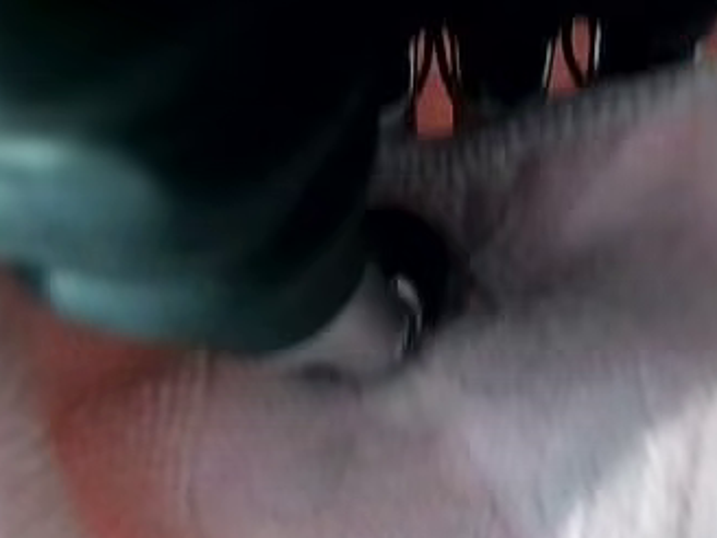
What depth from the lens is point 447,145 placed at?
0.422 feet

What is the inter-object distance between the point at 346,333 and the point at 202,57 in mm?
48

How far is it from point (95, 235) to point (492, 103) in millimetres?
74

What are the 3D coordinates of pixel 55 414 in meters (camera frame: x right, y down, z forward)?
(-0.048, 0.024, 0.115)

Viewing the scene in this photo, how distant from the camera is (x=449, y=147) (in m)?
0.129

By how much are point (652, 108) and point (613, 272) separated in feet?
0.098

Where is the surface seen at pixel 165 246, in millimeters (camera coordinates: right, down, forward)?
(-21, -2, 81)

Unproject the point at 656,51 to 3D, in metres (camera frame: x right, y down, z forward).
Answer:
(0.050, -0.036, 0.116)

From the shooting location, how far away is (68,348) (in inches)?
4.52

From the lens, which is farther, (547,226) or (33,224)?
(547,226)

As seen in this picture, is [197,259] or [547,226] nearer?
[197,259]

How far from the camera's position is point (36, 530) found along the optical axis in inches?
4.39

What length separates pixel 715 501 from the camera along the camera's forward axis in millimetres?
109

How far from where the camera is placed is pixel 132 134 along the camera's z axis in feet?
0.230

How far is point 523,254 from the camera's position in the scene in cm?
12.6

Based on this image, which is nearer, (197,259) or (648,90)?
(197,259)

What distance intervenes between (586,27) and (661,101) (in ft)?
0.078

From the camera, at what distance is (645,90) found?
4.86 inches

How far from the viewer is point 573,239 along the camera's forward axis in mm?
124
